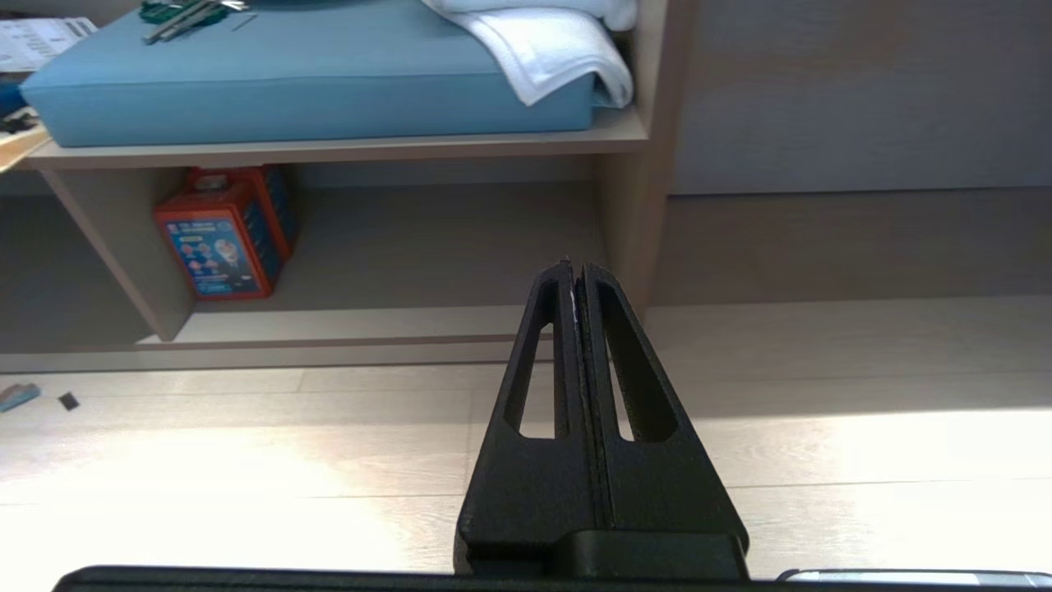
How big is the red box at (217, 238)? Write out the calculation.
Physical size ≈ 19.8 cm
Opposite edges: (199, 192), (241, 298)
Size in the image = sqrt((241 - 199)^2 + (298 - 192)^2) = 114 px
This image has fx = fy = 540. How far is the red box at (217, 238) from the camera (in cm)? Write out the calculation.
Depth = focal length * physical size / size in the image = 540 * 19.8 / 114 = 93.8 cm
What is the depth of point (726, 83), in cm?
115.4
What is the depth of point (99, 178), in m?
0.763
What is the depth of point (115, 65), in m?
0.660
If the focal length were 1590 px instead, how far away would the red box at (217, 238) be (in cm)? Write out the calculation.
Depth = focal length * physical size / size in the image = 1590 * 19.8 / 114 = 276.2 cm
